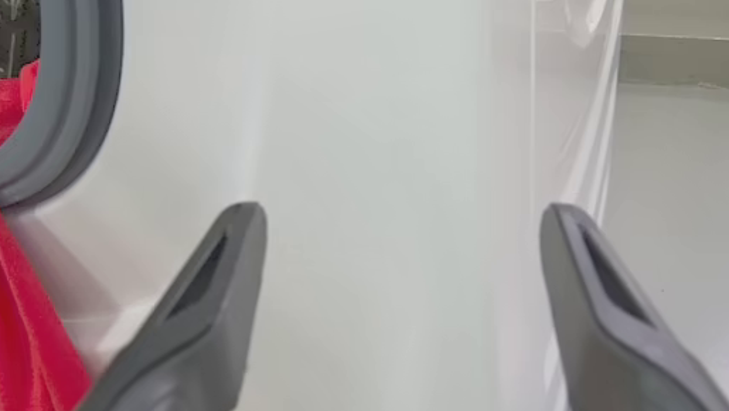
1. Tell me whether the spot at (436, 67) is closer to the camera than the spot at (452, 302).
Yes
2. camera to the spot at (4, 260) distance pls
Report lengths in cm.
31.6 cm
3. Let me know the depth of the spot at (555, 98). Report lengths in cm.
26.9 cm
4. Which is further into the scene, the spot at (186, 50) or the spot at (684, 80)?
The spot at (684, 80)
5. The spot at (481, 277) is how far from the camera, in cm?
21.8 cm
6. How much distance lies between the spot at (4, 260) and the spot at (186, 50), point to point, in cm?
15.3 cm
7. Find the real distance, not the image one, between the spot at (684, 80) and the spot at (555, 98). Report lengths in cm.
76.3 cm
